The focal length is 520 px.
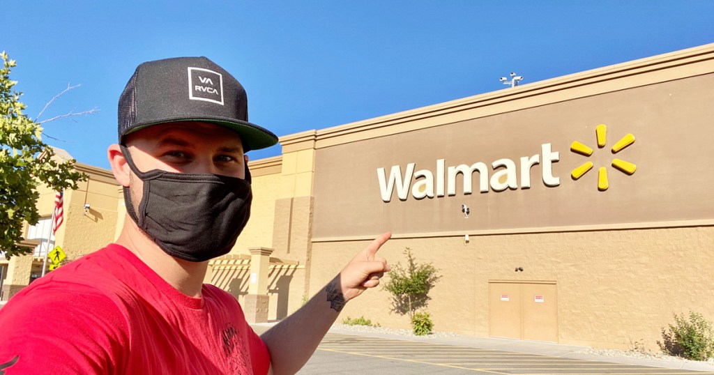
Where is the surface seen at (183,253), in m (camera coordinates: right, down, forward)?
(-0.51, 0.19, 1.51)

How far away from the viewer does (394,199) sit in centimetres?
2591

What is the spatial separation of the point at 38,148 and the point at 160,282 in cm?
786

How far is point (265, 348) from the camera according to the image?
2.22m

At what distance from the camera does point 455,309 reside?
2288cm

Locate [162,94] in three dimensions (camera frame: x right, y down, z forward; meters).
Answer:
(-0.55, -0.26, 1.46)

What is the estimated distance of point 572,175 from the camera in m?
20.8

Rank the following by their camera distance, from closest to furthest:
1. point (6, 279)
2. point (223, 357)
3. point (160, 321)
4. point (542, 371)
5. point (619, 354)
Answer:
point (160, 321), point (223, 357), point (542, 371), point (619, 354), point (6, 279)

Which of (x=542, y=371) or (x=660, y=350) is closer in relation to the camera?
(x=542, y=371)

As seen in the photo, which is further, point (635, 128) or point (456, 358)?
point (635, 128)

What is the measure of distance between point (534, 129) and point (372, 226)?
913cm

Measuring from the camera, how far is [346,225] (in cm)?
2738

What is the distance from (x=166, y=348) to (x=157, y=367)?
9 centimetres

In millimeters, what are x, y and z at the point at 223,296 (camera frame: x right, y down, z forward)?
(-540, 441, 2090)

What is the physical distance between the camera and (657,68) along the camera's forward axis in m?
19.6

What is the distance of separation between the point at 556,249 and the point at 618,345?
13.4 feet

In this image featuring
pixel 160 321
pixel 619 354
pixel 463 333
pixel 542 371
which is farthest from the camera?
pixel 463 333

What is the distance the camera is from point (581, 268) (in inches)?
789

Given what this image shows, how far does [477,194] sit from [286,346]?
2180cm

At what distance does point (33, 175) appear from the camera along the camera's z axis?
26.4ft

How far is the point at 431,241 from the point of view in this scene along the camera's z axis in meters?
24.3

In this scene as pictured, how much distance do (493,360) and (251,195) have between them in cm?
1417

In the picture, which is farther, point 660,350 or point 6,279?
point 6,279
